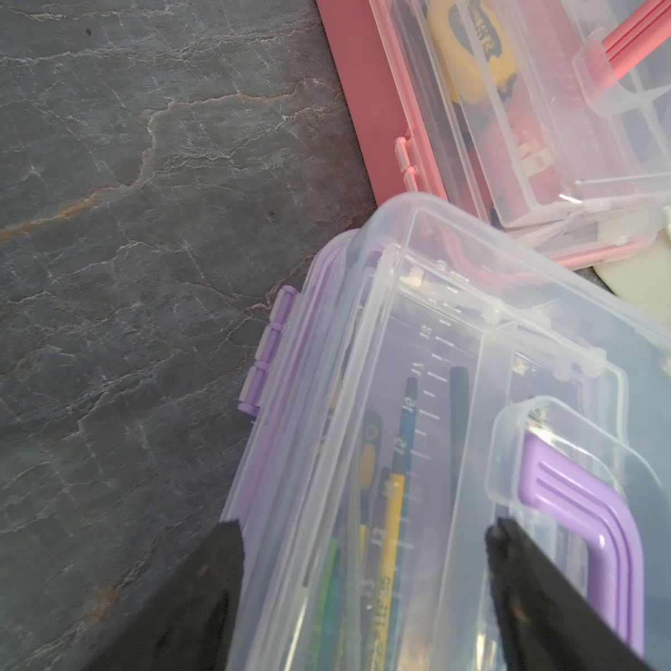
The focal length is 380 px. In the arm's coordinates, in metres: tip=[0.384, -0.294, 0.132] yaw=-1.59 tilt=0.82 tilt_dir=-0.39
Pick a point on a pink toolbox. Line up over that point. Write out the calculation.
Pink toolbox: at (533, 110)
Spot straight below the gripper: (277, 492)
Offset right in the image ≈ 0.084 m
Offset up in the image ≈ 0.157 m
Image right, in the arm's axes = (cos(yaw), sin(yaw)) = (cos(-1.59), sin(-1.59)) = (-0.019, -1.000)
Image up, in the arm's axes = (-sin(yaw), cos(yaw)) = (1.000, -0.019)
Move = offset right * image right + offset up * image up = 0.084 * (-0.019, -1.000) + 0.157 * (1.000, -0.019) = (0.155, -0.087) m
Goal = tip + move = (0.384, -0.294) + (0.155, -0.087) = (0.539, -0.381) m
Length of the move = sqrt(0.155^2 + (-0.087)^2) = 0.178 m
Already lined up (within 0.02 m)? 0.178 >= 0.02, so no
